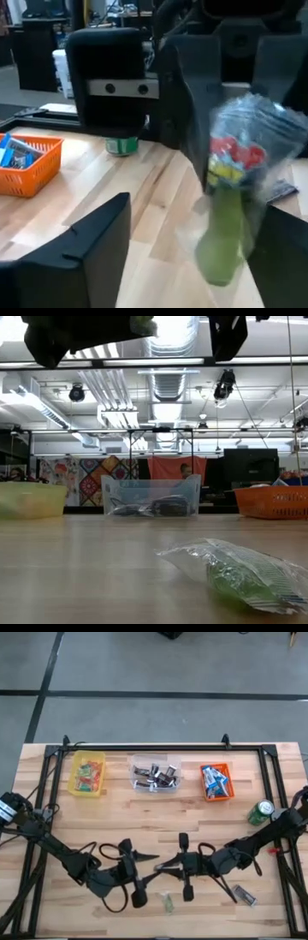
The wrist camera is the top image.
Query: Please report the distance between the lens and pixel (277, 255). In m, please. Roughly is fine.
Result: It's roughly 0.08 meters from the lens.
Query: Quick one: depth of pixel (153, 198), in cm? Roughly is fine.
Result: Close to 42 centimeters.
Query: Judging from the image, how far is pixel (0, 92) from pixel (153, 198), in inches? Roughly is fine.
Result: 183 inches
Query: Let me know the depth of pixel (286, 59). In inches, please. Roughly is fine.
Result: The camera is 5 inches from pixel (286, 59).
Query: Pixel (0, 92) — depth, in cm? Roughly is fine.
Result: Roughly 430 centimeters from the viewpoint.
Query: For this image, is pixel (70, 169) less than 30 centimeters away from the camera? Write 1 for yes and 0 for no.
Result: 0
